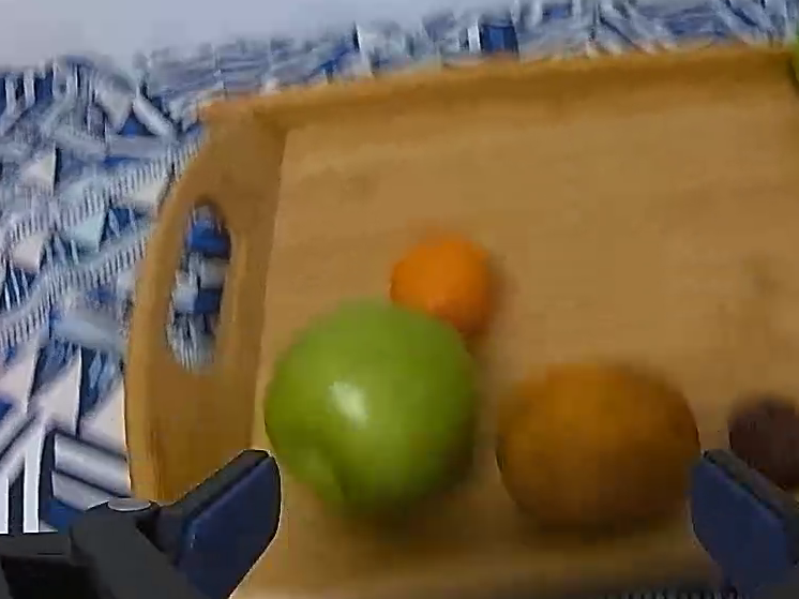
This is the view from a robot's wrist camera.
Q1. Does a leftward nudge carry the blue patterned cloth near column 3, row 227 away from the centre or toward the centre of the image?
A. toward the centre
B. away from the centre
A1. B

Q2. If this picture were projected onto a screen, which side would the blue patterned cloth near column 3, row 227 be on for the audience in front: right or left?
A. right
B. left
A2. B

